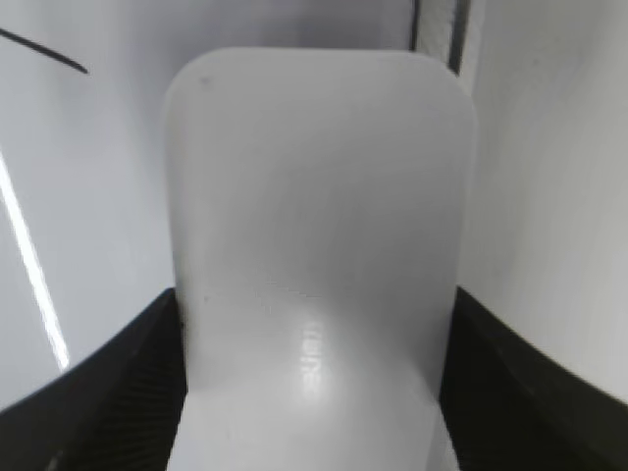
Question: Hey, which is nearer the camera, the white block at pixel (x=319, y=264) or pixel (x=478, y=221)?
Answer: The white block at pixel (x=319, y=264)

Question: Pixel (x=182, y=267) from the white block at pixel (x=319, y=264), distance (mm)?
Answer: Roughly 30 mm

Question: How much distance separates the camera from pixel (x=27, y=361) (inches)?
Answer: Roughly 7.0 in

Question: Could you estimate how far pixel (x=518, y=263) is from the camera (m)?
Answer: Roughly 0.172 m

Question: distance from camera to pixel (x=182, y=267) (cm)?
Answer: Roughly 10.5 cm

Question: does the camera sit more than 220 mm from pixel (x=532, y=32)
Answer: No

